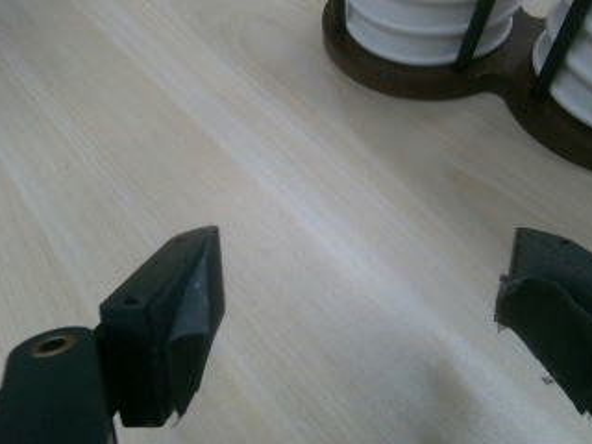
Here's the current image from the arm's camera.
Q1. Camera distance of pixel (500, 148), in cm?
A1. 17.3 cm

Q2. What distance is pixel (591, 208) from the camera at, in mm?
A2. 153 mm

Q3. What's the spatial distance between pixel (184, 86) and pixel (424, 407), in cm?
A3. 18.9 cm

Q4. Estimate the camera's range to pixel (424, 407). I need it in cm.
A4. 12.4 cm

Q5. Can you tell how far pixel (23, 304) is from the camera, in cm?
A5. 16.0 cm

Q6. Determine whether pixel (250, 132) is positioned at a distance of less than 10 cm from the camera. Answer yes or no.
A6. no

